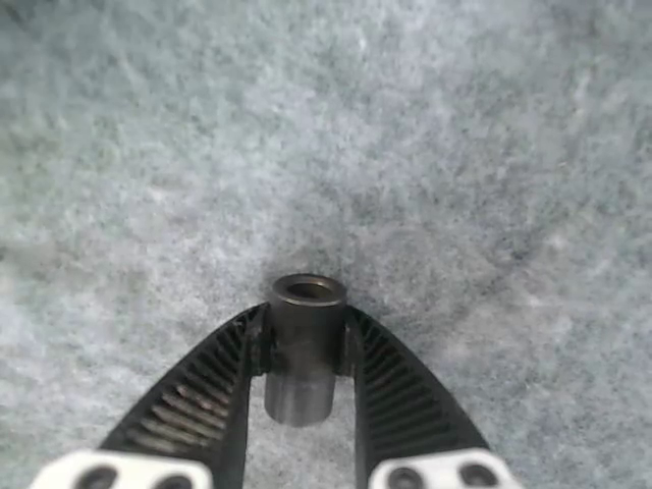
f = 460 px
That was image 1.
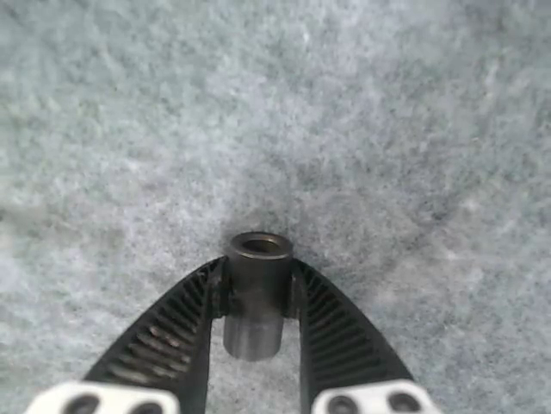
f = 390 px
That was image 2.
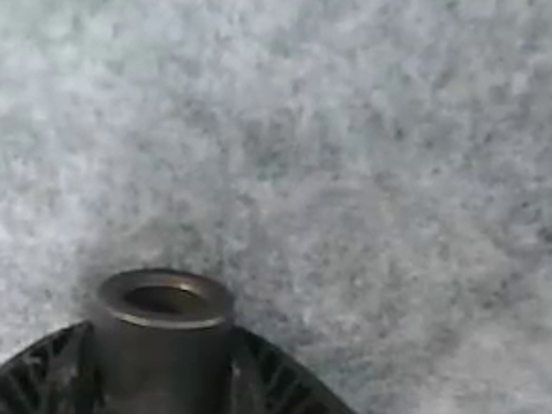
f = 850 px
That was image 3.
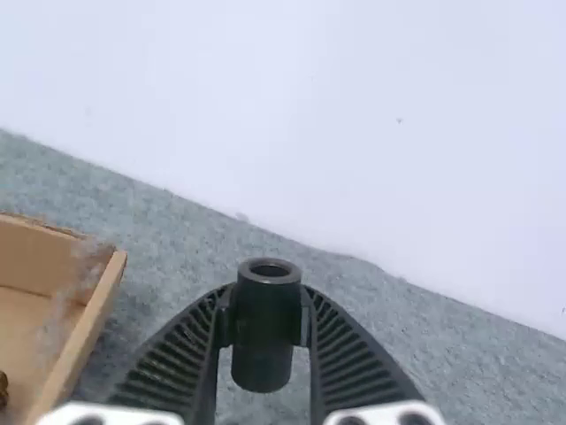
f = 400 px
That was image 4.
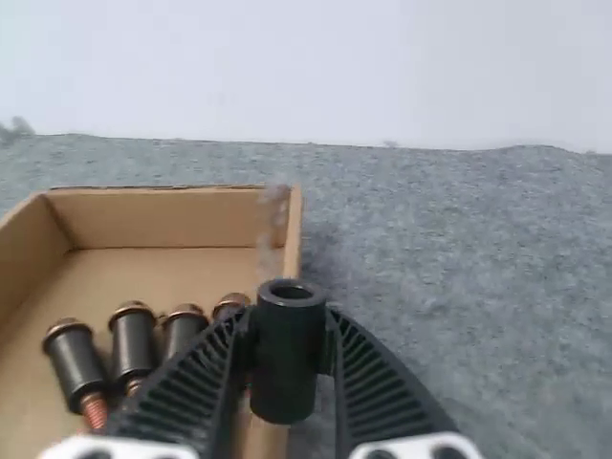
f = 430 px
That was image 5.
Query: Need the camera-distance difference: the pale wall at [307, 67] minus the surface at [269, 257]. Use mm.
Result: 113
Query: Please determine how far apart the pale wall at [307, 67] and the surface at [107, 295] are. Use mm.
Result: 260
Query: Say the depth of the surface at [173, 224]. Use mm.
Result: 284
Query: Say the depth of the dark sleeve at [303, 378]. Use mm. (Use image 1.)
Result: 111
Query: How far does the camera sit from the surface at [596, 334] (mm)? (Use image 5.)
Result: 238
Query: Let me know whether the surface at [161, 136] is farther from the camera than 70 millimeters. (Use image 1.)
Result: Yes.
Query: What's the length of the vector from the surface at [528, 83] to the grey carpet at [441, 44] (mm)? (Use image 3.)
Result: 13
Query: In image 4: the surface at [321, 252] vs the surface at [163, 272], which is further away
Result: surface at [321, 252]
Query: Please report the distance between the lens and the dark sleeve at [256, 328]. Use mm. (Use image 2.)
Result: 113
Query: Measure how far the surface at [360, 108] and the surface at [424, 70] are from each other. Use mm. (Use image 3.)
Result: 9
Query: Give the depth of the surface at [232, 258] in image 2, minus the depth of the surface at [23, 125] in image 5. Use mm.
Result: -364
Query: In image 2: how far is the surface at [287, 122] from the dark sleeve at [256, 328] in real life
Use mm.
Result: 60
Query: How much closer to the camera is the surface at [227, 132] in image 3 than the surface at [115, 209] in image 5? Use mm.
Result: 168
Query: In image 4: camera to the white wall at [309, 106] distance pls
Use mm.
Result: 370
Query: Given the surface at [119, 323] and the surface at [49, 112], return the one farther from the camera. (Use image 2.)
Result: surface at [119, 323]
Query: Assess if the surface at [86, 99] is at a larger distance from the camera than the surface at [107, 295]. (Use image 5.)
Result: Yes.
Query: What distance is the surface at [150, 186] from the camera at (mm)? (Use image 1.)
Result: 110
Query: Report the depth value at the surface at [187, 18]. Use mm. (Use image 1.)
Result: 98
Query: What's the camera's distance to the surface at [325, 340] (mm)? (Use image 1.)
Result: 109
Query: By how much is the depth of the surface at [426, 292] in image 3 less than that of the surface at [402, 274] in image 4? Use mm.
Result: 342
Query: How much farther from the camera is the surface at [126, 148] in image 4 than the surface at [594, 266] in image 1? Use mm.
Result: 269
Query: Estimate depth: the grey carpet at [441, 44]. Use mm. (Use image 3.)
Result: 110
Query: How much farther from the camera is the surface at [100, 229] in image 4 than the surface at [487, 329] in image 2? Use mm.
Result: 202
